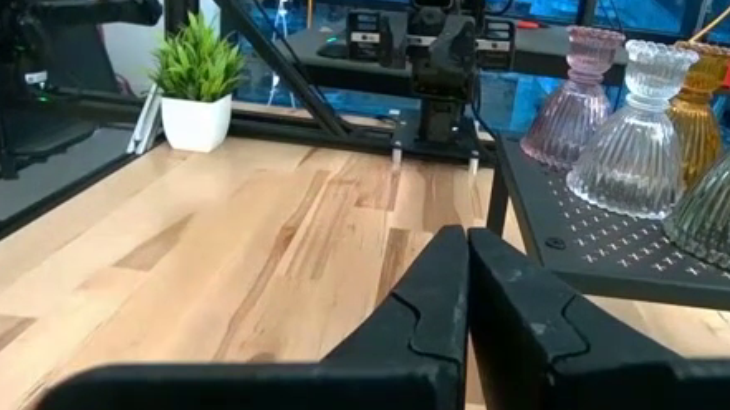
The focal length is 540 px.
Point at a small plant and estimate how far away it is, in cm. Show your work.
Pixel: (197, 55)
Opposite edges: (165, 38), (226, 94)
Size in pixels = √((226 - 165)² + (94 - 38)²) = 83 px
Physical size ≈ 10.0 cm
Depth = focal length · physical size / size in pixels = 540 · 10.0 / 83 = 65.1 cm
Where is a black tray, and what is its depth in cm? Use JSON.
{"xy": [605, 250], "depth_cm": 25.3}
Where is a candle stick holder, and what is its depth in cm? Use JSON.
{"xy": [575, 109], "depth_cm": 37.1}
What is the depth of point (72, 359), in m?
0.326
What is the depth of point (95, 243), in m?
0.452
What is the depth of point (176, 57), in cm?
65.7
